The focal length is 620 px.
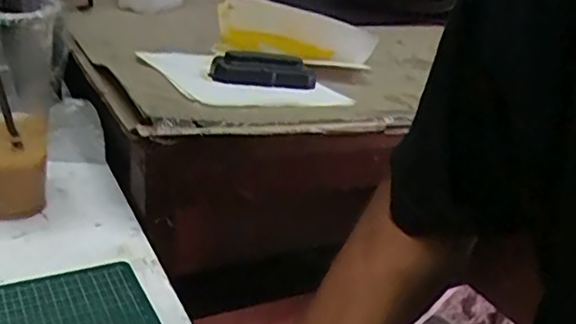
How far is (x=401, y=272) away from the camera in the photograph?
39.7 cm

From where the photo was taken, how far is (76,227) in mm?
522

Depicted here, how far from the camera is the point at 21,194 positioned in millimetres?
512

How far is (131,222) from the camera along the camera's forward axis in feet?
1.74

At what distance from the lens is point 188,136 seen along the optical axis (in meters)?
0.49

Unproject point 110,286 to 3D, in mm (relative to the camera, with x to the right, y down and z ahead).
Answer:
(-128, 90, 446)

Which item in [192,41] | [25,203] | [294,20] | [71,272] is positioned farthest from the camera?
[192,41]

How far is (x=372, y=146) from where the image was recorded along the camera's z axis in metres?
0.63

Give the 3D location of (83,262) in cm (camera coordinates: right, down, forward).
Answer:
(-15.8, 7.7, 47.5)

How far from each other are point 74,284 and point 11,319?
50 millimetres

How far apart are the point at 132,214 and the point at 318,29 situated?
1.258 feet

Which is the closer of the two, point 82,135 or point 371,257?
point 371,257

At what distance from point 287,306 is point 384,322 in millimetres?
723

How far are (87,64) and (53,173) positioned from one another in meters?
0.16

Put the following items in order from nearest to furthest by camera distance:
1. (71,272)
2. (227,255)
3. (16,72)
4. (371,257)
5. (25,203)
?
(371,257) < (71,272) < (25,203) < (16,72) < (227,255)

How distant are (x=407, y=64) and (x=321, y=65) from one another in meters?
0.22

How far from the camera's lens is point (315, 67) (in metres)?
0.68

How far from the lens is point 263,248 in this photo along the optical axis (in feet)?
3.49

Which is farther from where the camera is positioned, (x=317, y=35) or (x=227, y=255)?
(x=227, y=255)

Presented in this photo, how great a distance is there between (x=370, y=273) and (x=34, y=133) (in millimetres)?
309

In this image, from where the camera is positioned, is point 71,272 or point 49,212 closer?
point 71,272

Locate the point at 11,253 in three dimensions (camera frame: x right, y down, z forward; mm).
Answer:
(-211, 70, 470)

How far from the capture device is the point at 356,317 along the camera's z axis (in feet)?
1.18
